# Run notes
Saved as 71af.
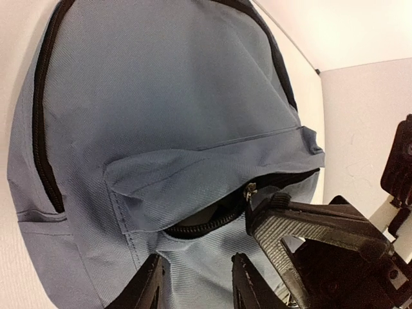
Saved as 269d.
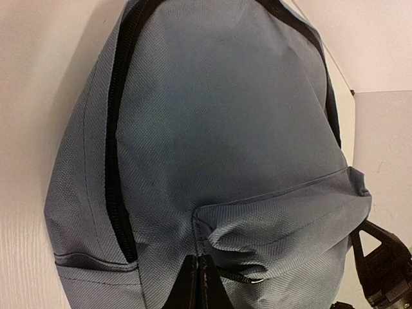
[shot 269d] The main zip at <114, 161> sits 12.1 cm from the camera.
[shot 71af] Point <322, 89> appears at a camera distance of 80.3 cm.
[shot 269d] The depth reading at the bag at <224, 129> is 15.6 cm.
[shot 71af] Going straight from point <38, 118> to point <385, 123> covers 93.0 cm.
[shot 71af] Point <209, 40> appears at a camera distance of 20.5 cm.
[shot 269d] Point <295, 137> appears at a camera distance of 19.2 cm.
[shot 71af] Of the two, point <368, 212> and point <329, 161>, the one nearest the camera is point <368, 212>.
